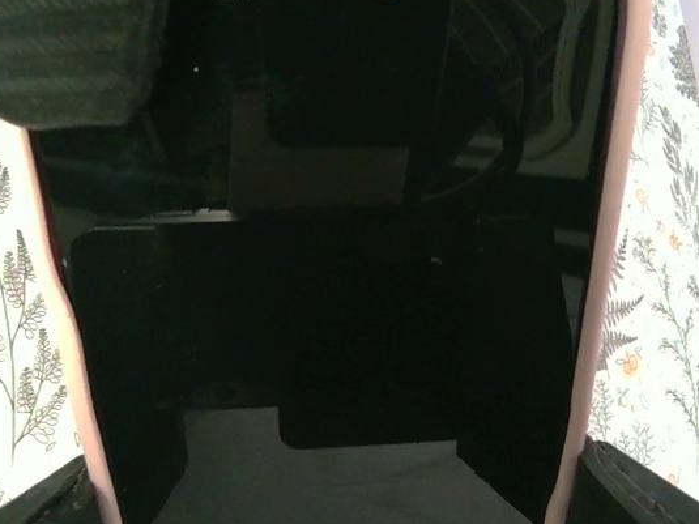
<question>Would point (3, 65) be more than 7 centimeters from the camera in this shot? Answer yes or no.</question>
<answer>no</answer>
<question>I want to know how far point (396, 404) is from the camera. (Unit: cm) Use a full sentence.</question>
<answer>The camera is separated from point (396, 404) by 8.3 centimeters.</answer>
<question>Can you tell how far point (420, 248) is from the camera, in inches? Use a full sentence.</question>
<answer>Relative to the camera, point (420, 248) sits at a depth of 2.9 inches.</answer>
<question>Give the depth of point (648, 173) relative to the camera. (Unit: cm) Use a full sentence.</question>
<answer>Along the camera's viewing axis, point (648, 173) is 36.9 centimeters out.</answer>
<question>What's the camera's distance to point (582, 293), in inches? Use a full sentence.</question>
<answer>The camera is separated from point (582, 293) by 3.0 inches.</answer>
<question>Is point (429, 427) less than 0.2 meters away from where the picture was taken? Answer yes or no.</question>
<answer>yes</answer>
